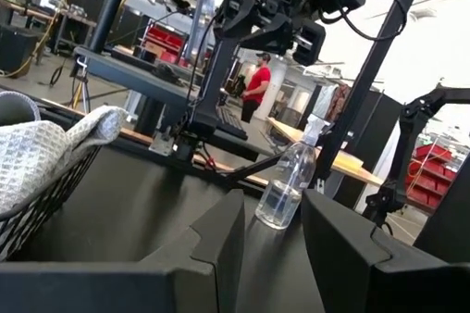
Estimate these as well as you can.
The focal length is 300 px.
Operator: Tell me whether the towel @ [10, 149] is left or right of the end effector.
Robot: Easy: left.
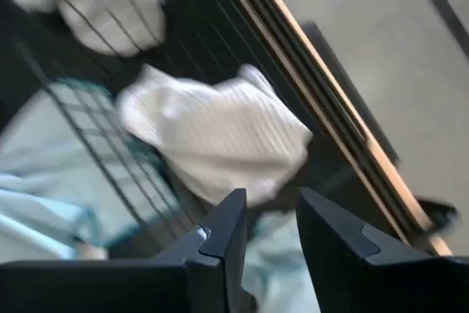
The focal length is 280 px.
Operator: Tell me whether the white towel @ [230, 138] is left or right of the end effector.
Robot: Easy: left.
